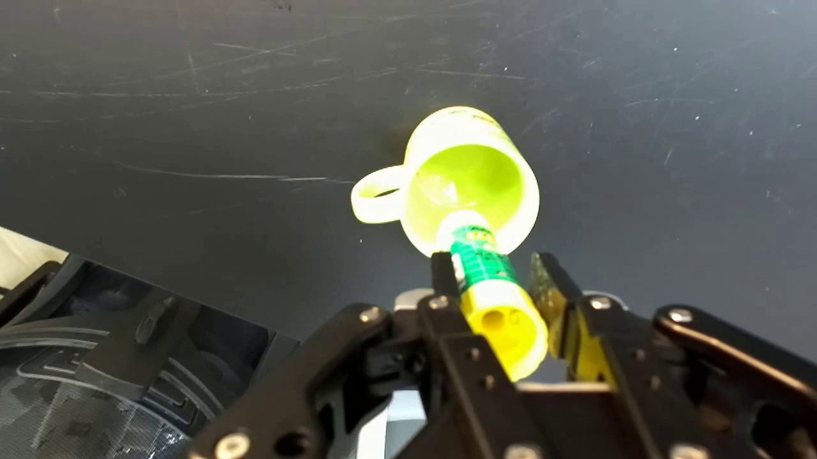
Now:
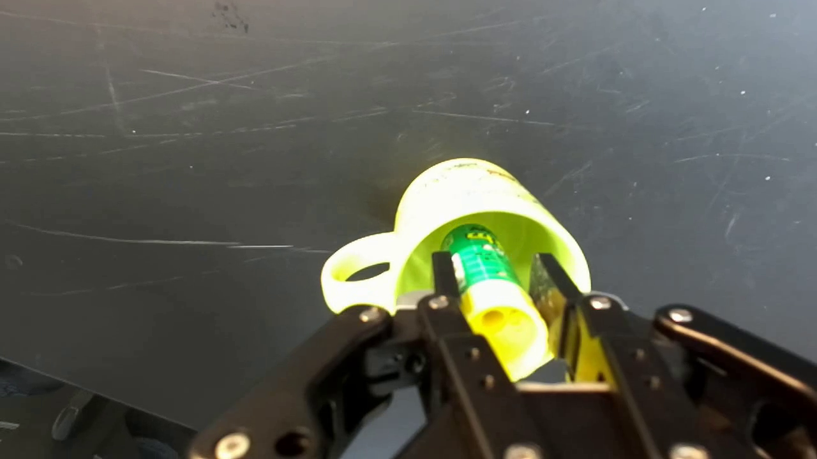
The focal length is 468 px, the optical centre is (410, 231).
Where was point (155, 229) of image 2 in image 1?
[223, 166]
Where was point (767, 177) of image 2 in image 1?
[696, 117]
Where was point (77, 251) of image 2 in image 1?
[166, 184]
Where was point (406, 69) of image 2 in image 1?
[411, 37]
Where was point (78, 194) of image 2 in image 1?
[166, 140]
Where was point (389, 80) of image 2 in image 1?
[398, 46]
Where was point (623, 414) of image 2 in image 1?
on the gripper
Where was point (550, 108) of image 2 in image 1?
[523, 65]
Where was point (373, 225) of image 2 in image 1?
[388, 160]
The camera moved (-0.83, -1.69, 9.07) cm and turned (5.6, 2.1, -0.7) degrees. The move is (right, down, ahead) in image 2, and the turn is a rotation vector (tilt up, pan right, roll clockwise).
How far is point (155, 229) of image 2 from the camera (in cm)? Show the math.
In image 1: (223, 166)
Lens distortion: small
Corrected for the turn = (223, 166) rotated by (-5.6, -2.1, 0.7) degrees = (205, 209)
Parallax in x = 205 - 155 = 50 px
Pixels from centre = 205 - 410 = -205 px
Depth = (focal length * move right - pixels from centre * move ahead) / parallax = (468 * (-0.83) - (-205) * 9.07) / 50 = (-388.44 - (-1859.35)) / 50 = 1470.91 / 50 = 29.4 cm
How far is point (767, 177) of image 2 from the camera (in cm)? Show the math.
In image 1: (696, 117)
Lens distortion: small
Corrected for the turn = (696, 117) rotated by (-5.6, -2.1, 0.7) degrees = (669, 170)
Parallax in x = 669 - 767 = -98 px
Pixels from centre = 669 - 410 = 259 px
Depth = (focal length * move right - pixels from centre * move ahead) / parallax = (468 * (-0.83) - 259 * 9.07) / (-98) = (-388.44 - 2349.13) / (-98) = -2737.57 / (-98) = 27.9 cm
